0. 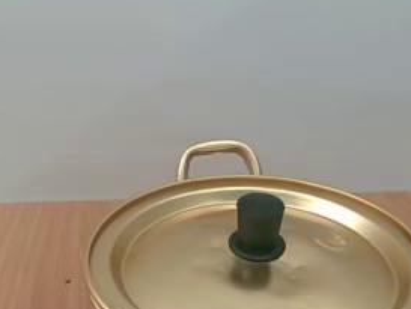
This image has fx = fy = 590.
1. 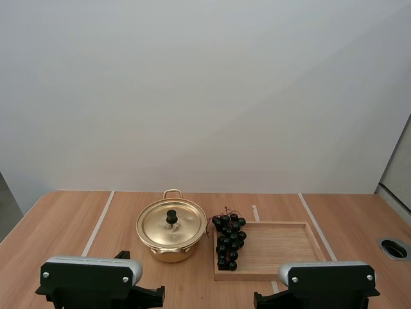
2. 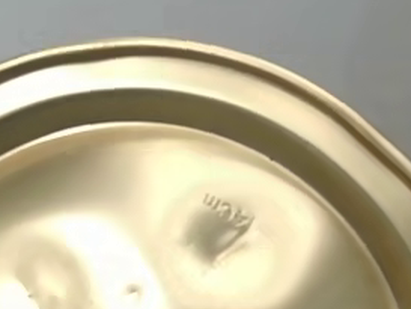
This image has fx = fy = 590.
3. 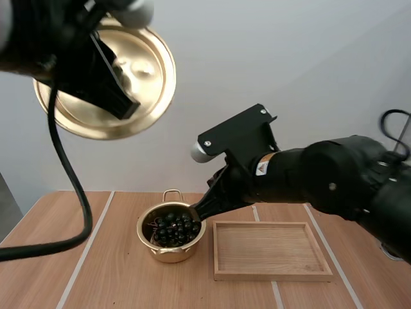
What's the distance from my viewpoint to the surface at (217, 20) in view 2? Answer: Approximately 43.8 cm.
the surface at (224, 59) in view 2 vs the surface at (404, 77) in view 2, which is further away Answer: The surface at (404, 77) in view 2.
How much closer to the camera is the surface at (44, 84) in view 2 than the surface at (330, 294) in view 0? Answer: 11.4 cm.
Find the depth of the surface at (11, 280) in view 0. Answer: Approximately 37.8 cm.
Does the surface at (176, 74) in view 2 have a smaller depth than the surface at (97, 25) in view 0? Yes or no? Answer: Yes.
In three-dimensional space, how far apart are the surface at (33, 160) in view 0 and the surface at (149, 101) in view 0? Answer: Approximately 10.5 cm.
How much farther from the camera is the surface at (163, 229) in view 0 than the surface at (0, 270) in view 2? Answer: 17.3 cm.
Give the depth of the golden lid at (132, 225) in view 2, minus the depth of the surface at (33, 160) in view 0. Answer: -32.3 cm.
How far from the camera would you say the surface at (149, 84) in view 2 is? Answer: Approximately 14.1 cm.
